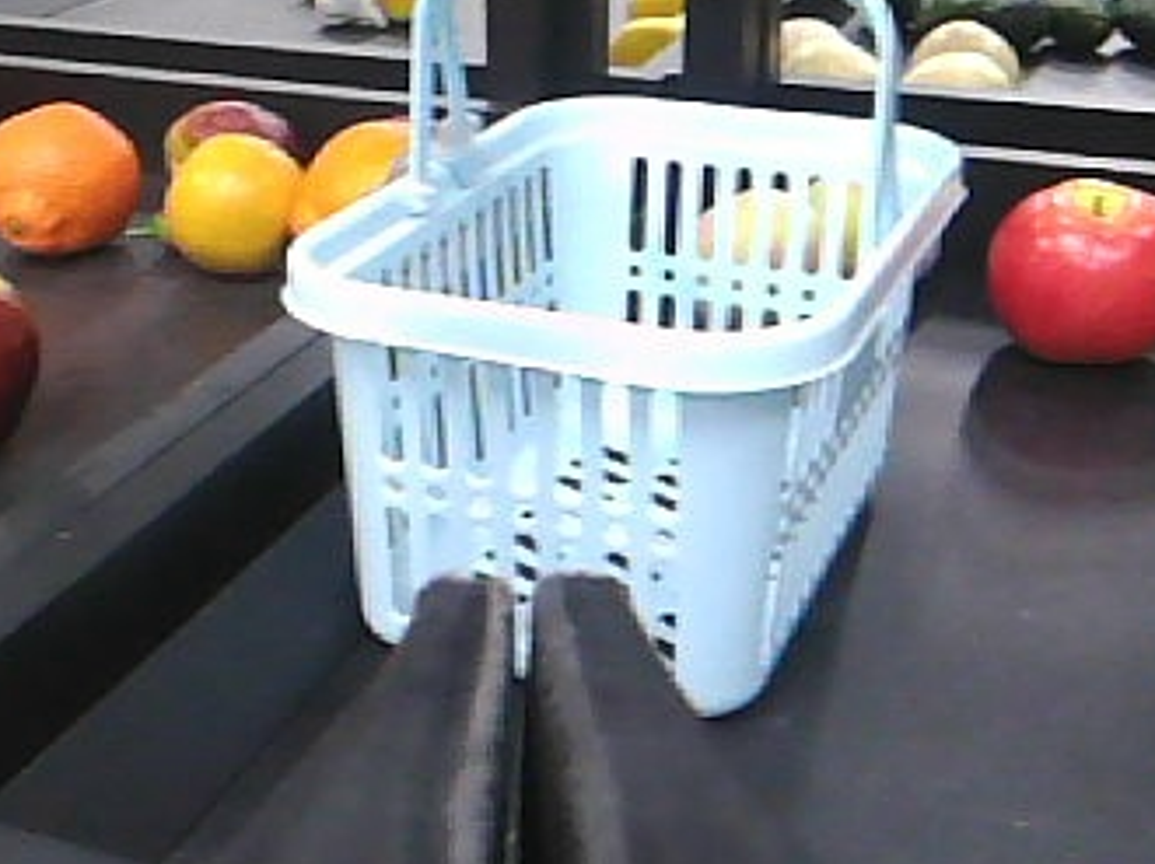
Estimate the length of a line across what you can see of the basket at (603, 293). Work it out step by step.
True size ≈ 23.4 cm
Endpoints: (337, 216), (895, 379)
Apparent size = sqrt((895 - 337)^2 + (379 - 216)^2) = 581 px
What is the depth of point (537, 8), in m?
1.091
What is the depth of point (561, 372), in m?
0.528
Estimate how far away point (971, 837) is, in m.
0.535
